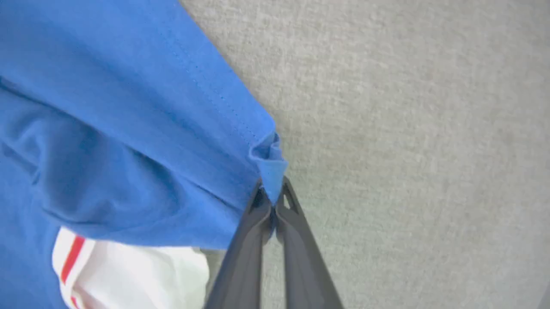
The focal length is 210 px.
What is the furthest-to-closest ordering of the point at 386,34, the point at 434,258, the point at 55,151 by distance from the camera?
the point at 434,258
the point at 386,34
the point at 55,151

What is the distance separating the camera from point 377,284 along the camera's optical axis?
13.7cm

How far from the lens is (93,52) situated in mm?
100

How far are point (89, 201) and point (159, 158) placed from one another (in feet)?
0.13

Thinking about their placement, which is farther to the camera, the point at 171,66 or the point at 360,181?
the point at 360,181

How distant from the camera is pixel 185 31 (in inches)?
4.01

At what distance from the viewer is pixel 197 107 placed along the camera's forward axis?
0.10m

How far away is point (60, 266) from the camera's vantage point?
10.2cm

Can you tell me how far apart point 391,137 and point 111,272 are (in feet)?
0.55

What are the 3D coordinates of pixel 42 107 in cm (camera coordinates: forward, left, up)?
(9.4, 10.9, 2.2)

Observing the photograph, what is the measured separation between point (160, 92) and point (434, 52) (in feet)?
0.50

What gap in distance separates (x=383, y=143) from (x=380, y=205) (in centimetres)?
3.8

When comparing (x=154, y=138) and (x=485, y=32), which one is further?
(x=485, y=32)

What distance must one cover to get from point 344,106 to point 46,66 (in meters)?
0.15

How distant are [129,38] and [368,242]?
0.562ft

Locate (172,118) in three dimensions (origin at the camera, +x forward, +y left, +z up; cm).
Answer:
(10.5, 5.1, 1.8)

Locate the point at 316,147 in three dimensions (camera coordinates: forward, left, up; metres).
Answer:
(0.118, -0.024, 0.003)

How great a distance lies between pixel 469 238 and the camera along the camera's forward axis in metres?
0.14

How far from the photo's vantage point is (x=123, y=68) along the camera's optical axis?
10.2 cm

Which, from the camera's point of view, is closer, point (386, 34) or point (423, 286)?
point (386, 34)

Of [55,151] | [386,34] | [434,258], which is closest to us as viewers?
[55,151]

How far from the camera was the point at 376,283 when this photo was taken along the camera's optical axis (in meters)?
0.14

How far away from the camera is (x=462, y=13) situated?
12.0cm
